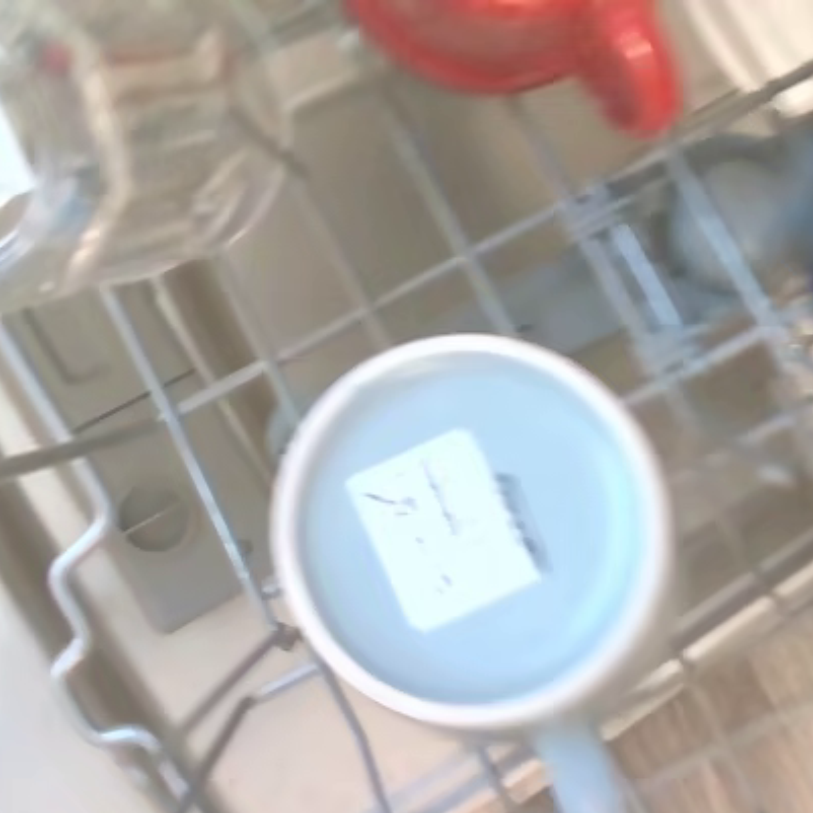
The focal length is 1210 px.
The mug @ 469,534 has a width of 3.3 in.
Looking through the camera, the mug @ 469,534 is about 9.5 in away.
